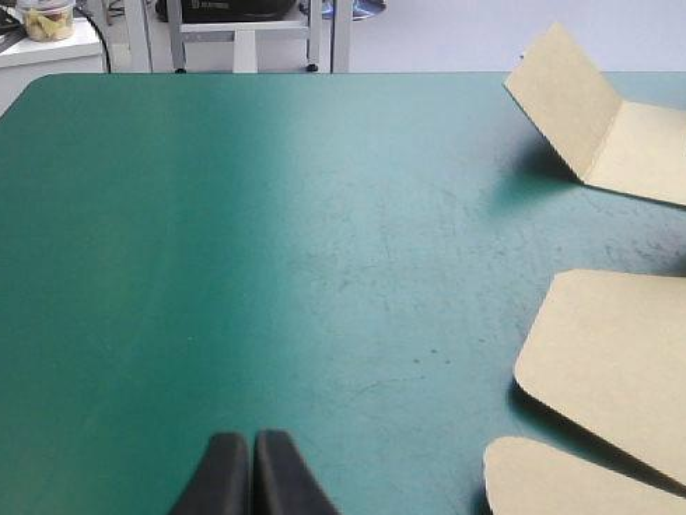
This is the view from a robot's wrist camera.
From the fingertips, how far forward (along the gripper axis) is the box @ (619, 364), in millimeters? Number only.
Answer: 249
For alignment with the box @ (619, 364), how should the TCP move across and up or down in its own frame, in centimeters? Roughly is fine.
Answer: 21 to the right, 10 down
